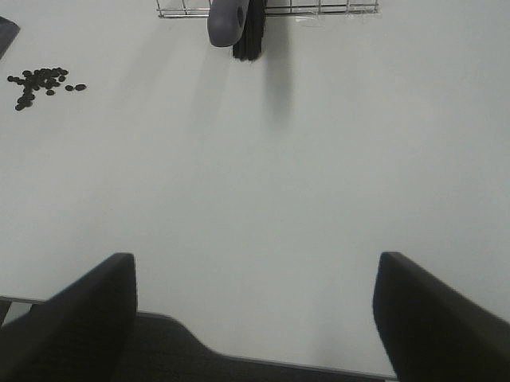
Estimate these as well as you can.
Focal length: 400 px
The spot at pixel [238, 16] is 123 mm above the table.
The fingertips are 221 mm off the table.
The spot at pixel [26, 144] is 0 mm above the table.
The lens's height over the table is 339 mm.
